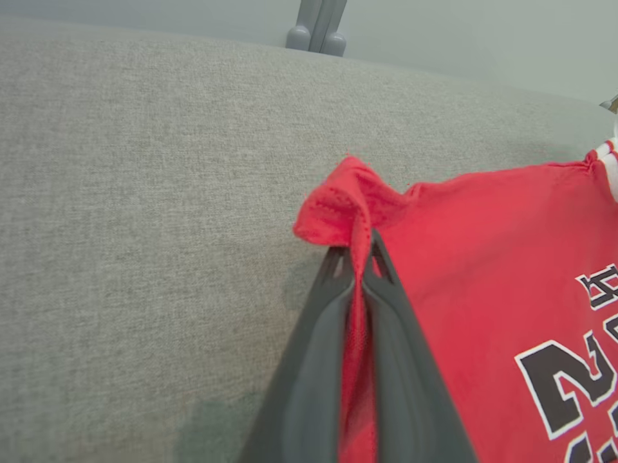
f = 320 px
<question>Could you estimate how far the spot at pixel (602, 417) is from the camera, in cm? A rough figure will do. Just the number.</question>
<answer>16</answer>
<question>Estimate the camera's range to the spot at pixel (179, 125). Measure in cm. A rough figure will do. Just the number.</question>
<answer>19</answer>
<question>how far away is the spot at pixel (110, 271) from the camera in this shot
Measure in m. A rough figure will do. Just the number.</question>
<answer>0.14</answer>
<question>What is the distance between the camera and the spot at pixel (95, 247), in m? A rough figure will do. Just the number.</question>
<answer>0.14</answer>
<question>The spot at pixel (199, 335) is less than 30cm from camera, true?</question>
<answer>yes</answer>
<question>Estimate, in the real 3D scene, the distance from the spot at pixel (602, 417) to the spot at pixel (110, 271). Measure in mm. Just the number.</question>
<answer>274</answer>
